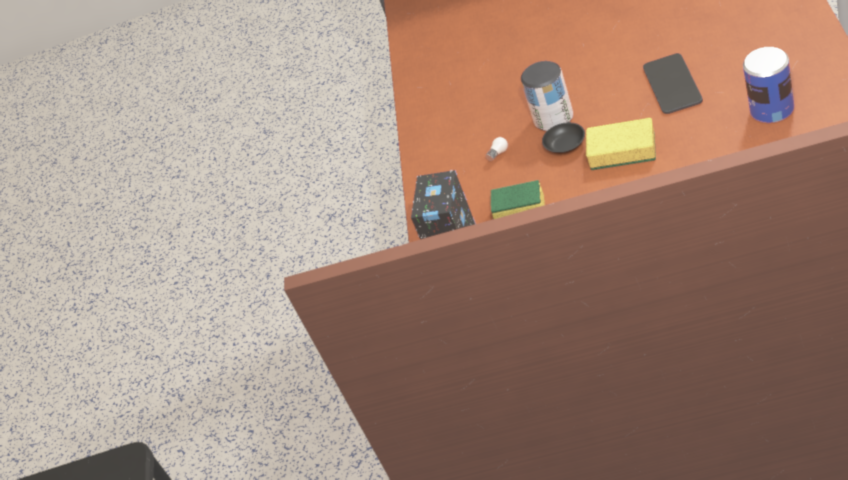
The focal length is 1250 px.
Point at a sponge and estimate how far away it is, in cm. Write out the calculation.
Position in the image: (516, 198)
Endpoints: (491, 204), (542, 192)
Span in the image = √((542 − 491)² + (204 − 192)²) = 52 px
Real span ≈ 8.8 cm
Depth = focal length × real span ÷ span in the image = 1250 × 8.8 ÷ 52 = 211.5 cm
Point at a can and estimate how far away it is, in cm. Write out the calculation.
Position in the image: (546, 94)
Endpoints: (536, 62), (556, 124)
Span in the image = √((556 − 536)² + (124 − 62)²) = 65 px
Real span ≈ 11.7 cm
Depth = focal length × real span ÷ span in the image = 1250 × 11.7 ÷ 65 = 225.0 cm
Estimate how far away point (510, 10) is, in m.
2.586
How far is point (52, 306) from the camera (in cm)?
368.5
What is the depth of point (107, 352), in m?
3.473
